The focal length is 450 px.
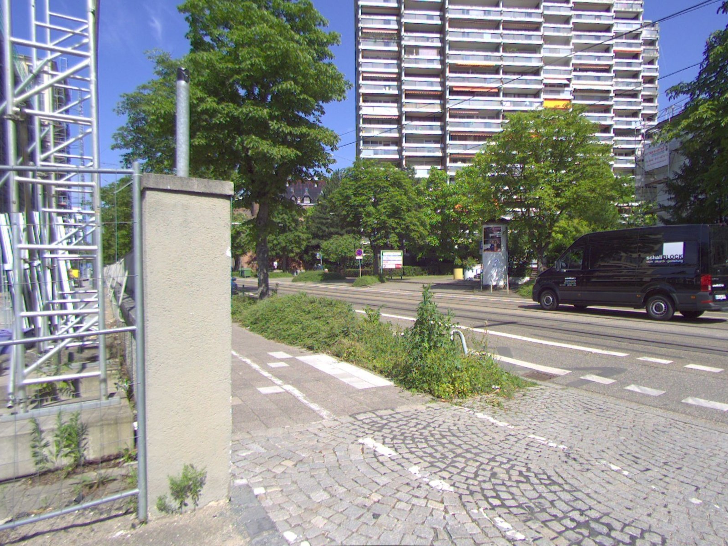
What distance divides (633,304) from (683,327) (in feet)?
8.01

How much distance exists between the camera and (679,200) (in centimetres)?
2164

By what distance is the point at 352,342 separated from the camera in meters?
7.75

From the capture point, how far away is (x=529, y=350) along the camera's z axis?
27.7ft

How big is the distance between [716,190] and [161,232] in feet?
69.8

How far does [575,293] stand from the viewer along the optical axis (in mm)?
14113

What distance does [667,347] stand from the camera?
791 centimetres

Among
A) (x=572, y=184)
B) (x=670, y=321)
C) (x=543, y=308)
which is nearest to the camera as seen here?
(x=670, y=321)

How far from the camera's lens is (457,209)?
46005 millimetres

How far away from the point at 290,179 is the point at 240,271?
6018cm

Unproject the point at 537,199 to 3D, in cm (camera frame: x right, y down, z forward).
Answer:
(874, -358, 2215)

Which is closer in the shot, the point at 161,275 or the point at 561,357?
the point at 161,275

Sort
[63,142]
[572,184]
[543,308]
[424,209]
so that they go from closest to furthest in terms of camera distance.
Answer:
[63,142] < [543,308] < [572,184] < [424,209]

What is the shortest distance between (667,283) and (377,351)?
8.99 metres

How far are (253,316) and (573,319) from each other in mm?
8677

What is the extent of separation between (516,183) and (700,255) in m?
13.6

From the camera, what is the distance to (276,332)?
388 inches

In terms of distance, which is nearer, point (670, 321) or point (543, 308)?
point (670, 321)

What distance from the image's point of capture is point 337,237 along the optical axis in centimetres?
5853

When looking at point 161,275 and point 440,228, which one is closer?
point 161,275

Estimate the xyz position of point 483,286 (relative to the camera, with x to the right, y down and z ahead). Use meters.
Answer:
(7.31, 0.82, 27.04)

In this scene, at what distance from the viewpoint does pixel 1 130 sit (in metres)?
3.44

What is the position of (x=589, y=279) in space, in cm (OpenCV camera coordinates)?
(705, 20, 1367)
